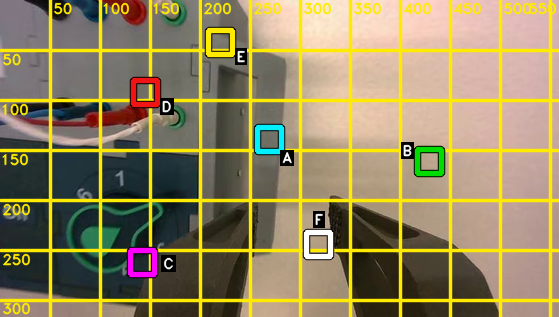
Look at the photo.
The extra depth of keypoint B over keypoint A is eight centimetres.
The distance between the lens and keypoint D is seventeen centimetres.
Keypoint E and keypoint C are fifteen centimetres apart.
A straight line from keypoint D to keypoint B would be twenty-three centimetres long.
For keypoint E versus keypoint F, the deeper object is keypoint F.
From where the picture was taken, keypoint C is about nineteen centimetres away.
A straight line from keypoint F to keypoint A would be fourteen centimetres long.
